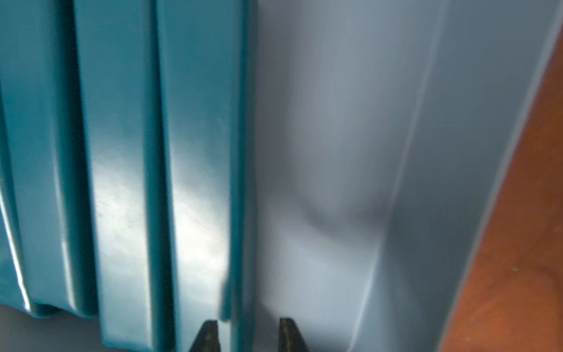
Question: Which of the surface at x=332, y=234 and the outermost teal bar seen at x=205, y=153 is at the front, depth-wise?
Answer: The outermost teal bar seen at x=205, y=153.

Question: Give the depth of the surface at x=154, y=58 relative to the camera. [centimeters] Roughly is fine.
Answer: 8 cm.

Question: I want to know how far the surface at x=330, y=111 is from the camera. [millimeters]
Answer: 112 mm.

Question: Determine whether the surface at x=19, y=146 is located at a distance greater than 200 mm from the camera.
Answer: No.

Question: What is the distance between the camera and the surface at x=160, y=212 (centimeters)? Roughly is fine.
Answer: 10 cm.

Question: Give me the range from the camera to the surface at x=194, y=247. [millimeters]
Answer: 94 mm.

